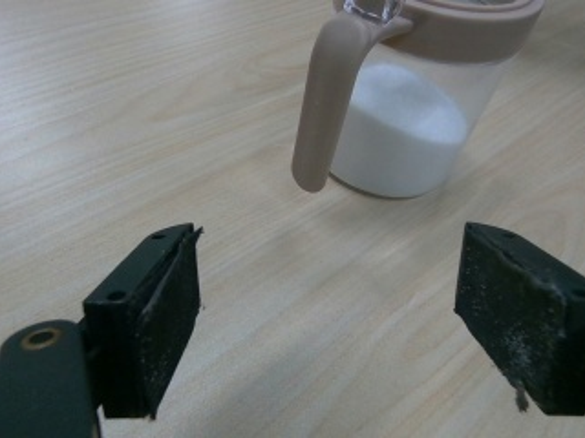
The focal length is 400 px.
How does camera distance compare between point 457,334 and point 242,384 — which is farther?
point 457,334

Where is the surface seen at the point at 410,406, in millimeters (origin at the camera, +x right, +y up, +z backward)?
(41, -65, -136)

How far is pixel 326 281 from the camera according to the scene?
0.545 feet

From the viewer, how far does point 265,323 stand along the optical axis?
0.15m

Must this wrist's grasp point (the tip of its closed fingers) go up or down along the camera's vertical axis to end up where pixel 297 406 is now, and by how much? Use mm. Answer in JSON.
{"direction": "down", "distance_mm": 55}

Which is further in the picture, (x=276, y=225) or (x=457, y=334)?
(x=276, y=225)

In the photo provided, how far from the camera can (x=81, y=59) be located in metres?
0.25

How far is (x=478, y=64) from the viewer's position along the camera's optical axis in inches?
5.60

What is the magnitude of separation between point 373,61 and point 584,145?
0.614 feet

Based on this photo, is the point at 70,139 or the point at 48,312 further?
the point at 70,139

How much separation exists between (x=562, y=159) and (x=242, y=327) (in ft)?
0.72

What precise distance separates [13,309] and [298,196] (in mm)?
125

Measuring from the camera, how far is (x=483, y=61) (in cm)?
14.2

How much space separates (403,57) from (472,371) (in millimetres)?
119

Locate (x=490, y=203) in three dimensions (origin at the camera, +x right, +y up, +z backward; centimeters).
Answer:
(10.5, 0.8, -20.7)

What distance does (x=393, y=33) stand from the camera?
13.2 cm

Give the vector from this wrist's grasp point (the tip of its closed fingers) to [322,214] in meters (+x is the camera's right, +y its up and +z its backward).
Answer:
(0.003, 0.010, -0.077)

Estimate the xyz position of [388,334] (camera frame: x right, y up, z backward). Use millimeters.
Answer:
(37, -45, -153)

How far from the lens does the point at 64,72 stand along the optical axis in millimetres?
242

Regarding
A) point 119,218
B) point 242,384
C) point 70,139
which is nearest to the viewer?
point 242,384

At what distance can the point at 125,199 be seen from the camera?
184 millimetres

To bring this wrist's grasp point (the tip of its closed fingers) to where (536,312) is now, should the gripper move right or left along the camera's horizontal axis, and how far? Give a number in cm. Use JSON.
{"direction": "right", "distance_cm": 3.3}

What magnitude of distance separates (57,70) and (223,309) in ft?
0.64

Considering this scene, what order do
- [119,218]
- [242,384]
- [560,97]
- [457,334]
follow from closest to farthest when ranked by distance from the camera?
[242,384], [457,334], [119,218], [560,97]

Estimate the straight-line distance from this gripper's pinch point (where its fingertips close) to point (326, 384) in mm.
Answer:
56

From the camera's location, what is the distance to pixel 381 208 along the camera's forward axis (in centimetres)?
19.6

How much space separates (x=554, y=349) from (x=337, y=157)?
14.0 centimetres
